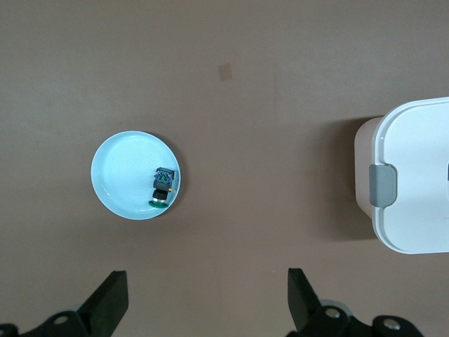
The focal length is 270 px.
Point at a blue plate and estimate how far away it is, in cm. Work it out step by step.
Pixel: (127, 161)
Opposite edges: (136, 131), (136, 219)
Apparent size = 219 - 131 = 88 px
Real size ≈ 18.3 cm
Distance from the camera = focal length * real size / apparent size = 270 * 18.3 / 88 = 56.1 cm
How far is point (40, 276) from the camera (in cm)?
62.0
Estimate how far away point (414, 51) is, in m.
0.512
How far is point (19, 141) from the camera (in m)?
0.568
